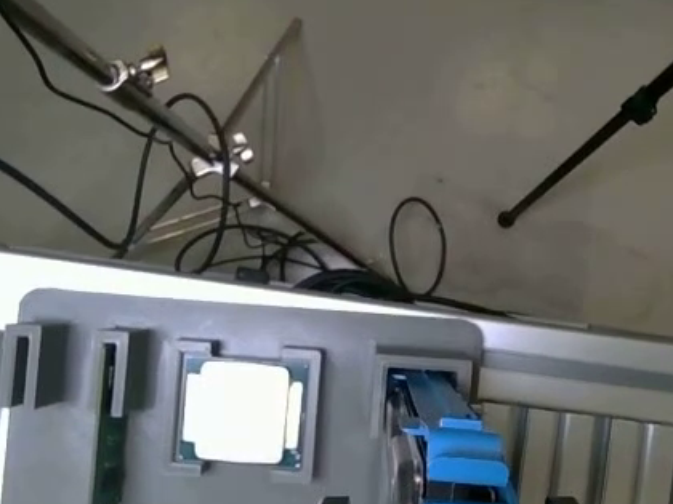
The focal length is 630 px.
Comparing how far the spot at pixel x=585, y=242 and the memory stick at pixel x=103, y=480 are from the camera, the farther is the spot at pixel x=585, y=242.
The camera sees the grey parts fixture at pixel x=69, y=367 at a depth of 11.4 inches.
The scene depth at the spot at pixel x=183, y=472 is 11.0 inches.
